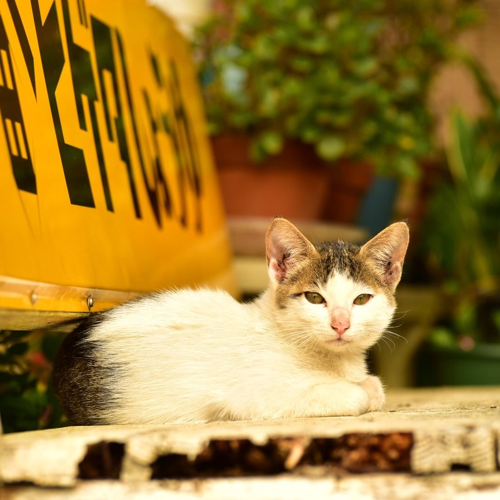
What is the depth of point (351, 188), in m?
2.445
